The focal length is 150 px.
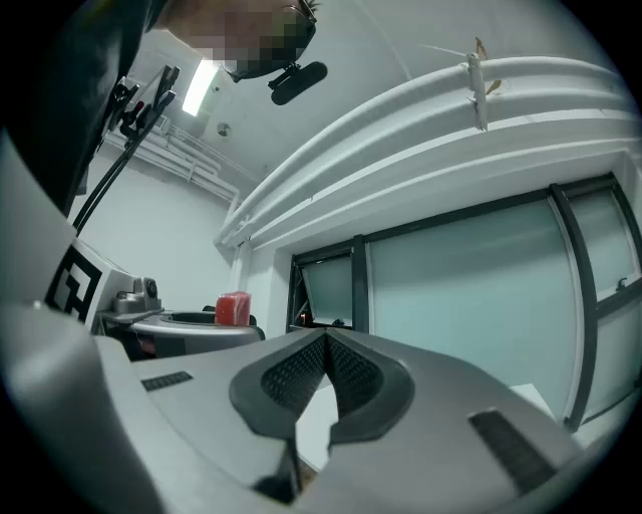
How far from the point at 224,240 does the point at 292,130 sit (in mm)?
1799

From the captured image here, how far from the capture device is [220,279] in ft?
6.42

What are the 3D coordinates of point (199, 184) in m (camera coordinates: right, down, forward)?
(-1.741, -1.009, 1.687)

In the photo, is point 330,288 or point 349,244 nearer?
point 349,244

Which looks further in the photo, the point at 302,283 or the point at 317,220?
the point at 302,283

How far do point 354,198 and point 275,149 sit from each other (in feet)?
5.08

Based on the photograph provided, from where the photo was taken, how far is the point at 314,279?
1710 millimetres

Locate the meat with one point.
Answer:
[232, 309]

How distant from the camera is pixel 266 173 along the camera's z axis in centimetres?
218.5

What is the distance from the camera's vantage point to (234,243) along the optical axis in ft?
6.39

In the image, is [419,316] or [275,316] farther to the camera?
[275,316]

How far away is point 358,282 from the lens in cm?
115.4

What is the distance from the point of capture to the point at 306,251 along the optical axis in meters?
1.69

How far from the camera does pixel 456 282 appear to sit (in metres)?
0.76

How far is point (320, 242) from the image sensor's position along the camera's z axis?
4.760ft

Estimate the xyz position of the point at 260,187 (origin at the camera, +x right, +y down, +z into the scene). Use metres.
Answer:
(-0.465, -0.515, 1.046)

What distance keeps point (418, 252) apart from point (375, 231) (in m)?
0.37

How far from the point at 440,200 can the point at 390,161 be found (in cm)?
39.0
